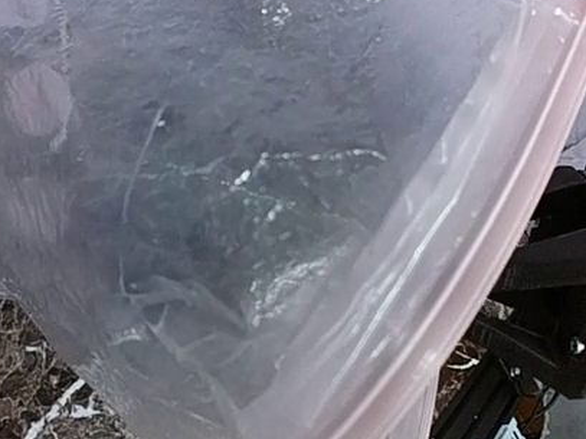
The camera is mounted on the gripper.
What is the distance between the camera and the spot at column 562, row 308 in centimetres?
approximately 15.8 centimetres
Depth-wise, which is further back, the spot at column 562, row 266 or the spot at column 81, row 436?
the spot at column 81, row 436
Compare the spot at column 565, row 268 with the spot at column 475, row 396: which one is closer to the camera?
the spot at column 565, row 268
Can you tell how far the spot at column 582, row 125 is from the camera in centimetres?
approximately 65.5 centimetres
